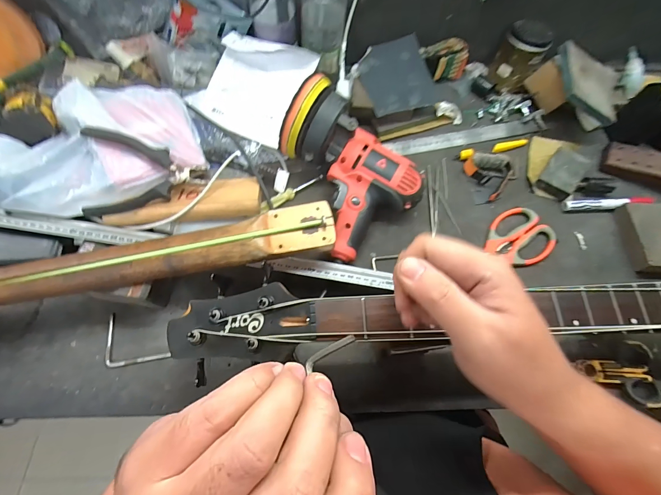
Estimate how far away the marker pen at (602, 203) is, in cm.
47.5
